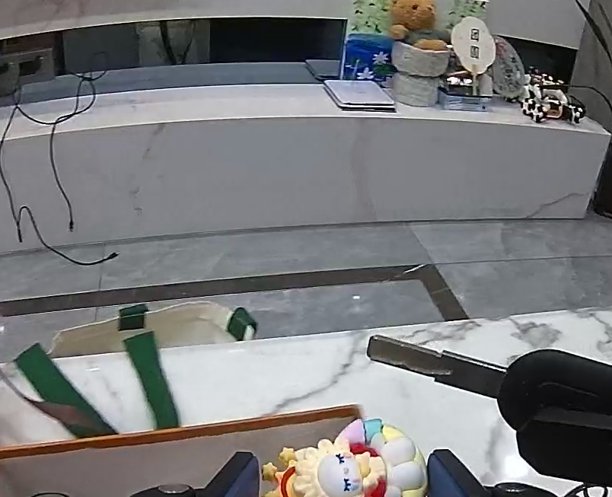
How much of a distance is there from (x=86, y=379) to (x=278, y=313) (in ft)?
2.42

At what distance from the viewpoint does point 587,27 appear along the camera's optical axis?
5.137 feet

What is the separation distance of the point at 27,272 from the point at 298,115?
0.74m

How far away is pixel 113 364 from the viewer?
477 mm

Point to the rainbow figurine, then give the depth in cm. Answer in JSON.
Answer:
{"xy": [345, 487], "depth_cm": 13.8}

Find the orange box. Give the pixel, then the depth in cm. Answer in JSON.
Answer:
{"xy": [170, 441], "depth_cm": 28.5}

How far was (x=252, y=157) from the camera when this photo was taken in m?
1.33

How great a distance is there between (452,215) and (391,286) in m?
0.38

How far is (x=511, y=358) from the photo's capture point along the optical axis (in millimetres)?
516

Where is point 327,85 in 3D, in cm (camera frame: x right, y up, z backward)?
(5.2, 43.3, -146.7)

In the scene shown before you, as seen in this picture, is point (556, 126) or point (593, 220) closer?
point (556, 126)

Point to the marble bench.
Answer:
(535, 339)

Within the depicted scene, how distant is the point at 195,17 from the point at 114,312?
0.76 metres

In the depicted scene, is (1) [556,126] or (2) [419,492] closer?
(2) [419,492]

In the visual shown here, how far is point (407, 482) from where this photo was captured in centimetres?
14.1

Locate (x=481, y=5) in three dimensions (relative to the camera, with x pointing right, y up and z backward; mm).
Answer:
(475, 700, -1454)

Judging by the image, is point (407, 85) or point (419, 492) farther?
point (407, 85)

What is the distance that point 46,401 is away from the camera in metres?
0.43

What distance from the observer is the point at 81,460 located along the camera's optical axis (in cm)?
27.6

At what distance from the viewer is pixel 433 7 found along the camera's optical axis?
1.39m
